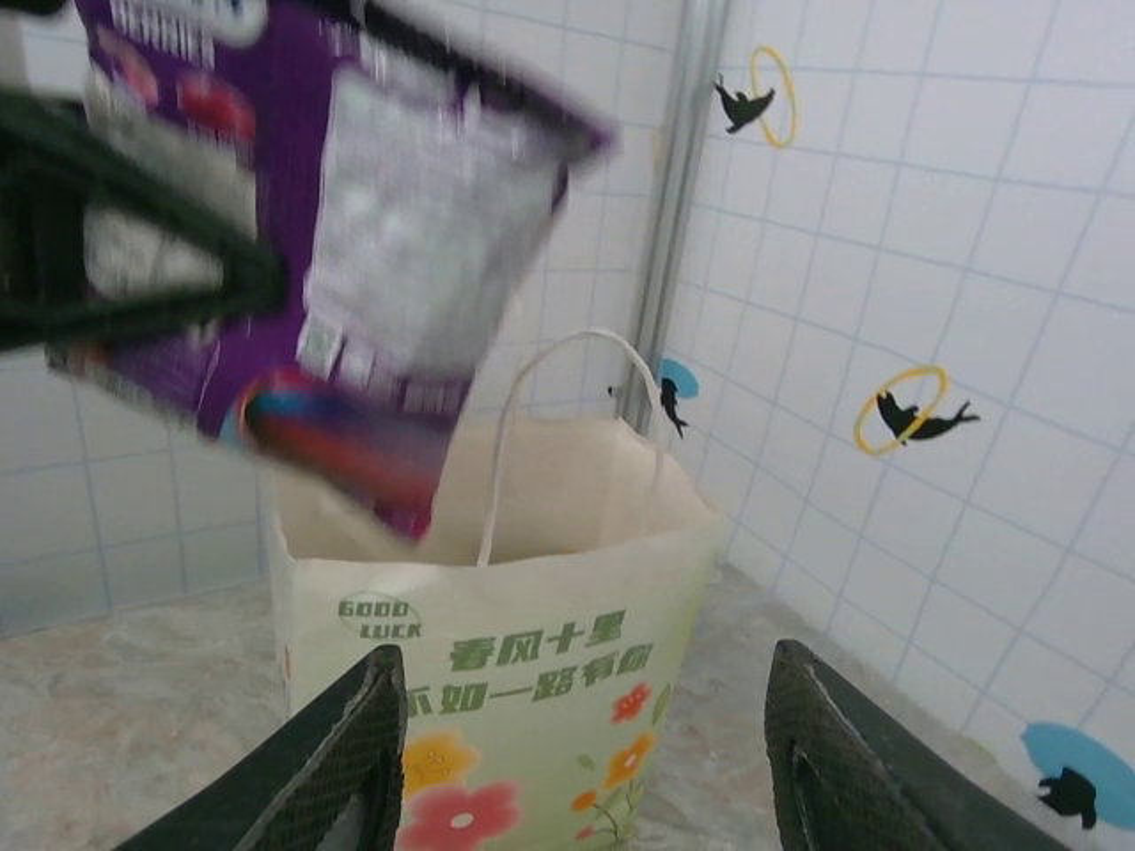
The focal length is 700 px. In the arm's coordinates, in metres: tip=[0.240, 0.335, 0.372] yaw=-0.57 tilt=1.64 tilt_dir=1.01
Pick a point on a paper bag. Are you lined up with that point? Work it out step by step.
Paper bag: at (515, 603)
Going straight down, the gripper lands: below the picture
Error right in the picture ≈ -0.017 m
Error up in the picture ≈ 0.172 m
Picture right, in the arm's axes = (cos(yaw), sin(yaw)) = (cos(-0.57), sin(-0.57)) = (0.842, -0.540)
Picture up, in the arm's axes = (-sin(yaw), cos(yaw)) = (0.540, 0.842)
Move = error right × picture right + error up × picture up = -0.017 × (0.842, -0.540) + 0.172 × (0.540, 0.842) = (0.079, 0.154) m
New position = tip + move = (0.240, 0.335) + (0.079, 0.154) = (0.319, 0.489) m
Length of the move = √(0.079² + 0.154²) = 0.173 m
Lined up (within 0.02 m)? 0.173 ≥ 0.02, so no
